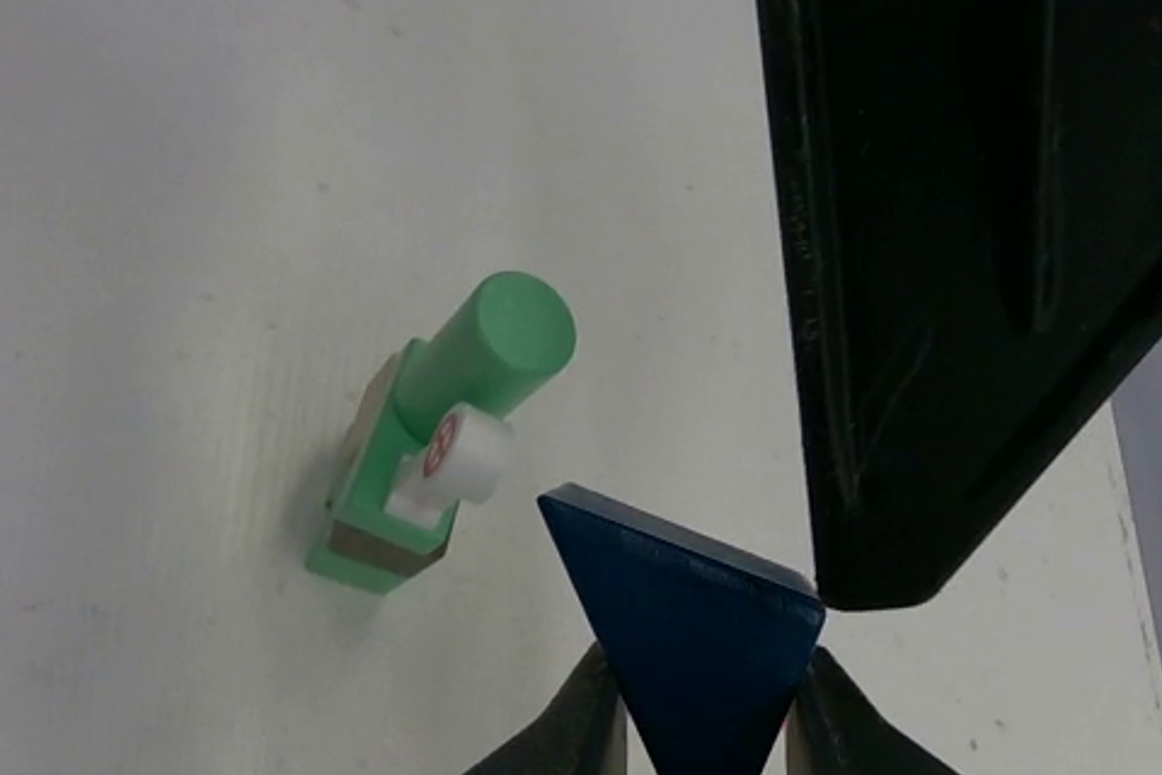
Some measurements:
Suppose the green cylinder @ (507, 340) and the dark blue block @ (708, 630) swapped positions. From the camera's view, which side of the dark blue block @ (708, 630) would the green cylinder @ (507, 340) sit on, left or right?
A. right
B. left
A
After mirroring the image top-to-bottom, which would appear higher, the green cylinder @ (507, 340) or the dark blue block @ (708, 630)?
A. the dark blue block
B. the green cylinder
A
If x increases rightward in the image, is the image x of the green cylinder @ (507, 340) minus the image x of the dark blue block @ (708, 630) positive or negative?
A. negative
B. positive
A
